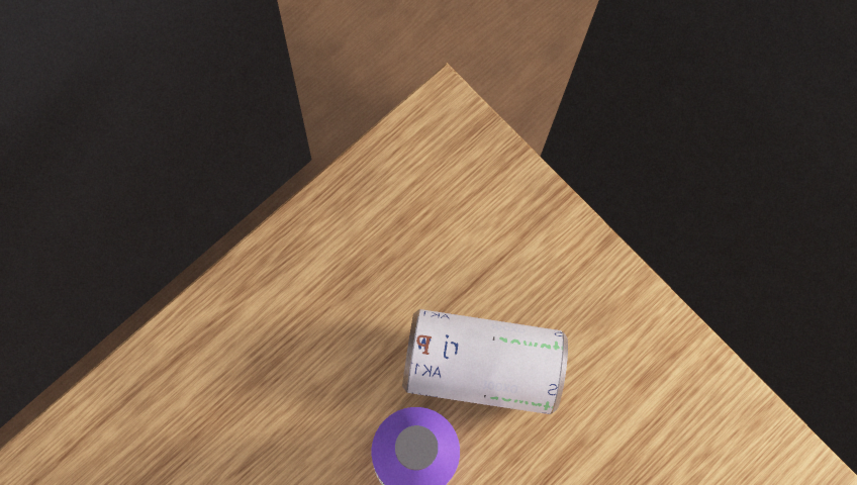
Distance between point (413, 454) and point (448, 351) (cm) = 11
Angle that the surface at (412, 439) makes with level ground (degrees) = 0
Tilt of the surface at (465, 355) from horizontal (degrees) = 4
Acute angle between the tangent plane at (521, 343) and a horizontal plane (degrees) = 25
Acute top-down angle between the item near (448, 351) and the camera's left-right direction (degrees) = 8
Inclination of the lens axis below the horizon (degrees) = 76
